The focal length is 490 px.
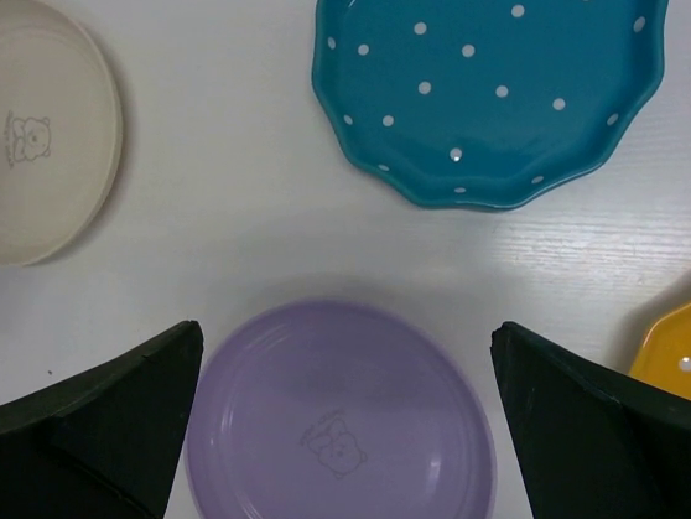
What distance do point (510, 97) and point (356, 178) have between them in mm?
105

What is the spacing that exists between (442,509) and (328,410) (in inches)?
3.67

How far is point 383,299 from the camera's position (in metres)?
0.31

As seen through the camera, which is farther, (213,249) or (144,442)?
(213,249)

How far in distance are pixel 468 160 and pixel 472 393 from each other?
138 millimetres

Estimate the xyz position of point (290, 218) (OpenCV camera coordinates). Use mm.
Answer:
(-37, -27, 327)

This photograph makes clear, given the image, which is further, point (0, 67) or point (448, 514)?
point (0, 67)

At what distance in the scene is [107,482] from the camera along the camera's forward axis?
0.300 ft

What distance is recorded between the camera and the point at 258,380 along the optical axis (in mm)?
325

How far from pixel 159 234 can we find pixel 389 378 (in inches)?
7.56

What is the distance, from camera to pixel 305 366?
319 mm

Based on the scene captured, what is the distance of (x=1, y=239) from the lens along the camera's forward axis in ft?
1.25

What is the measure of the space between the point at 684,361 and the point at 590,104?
151mm

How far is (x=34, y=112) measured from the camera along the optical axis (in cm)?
37.5

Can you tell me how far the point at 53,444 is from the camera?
0.08 m

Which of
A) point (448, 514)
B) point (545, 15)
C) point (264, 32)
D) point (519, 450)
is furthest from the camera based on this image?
point (264, 32)

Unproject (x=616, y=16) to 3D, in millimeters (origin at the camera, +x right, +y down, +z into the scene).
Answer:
(151, -135, 266)

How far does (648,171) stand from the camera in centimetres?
27.2

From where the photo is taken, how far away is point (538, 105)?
0.28m

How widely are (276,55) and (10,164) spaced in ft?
0.76

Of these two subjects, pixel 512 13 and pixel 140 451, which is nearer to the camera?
pixel 140 451

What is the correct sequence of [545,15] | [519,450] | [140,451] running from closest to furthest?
[140,451] < [519,450] < [545,15]

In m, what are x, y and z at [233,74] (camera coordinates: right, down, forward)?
(-0.077, -0.127, 0.335)
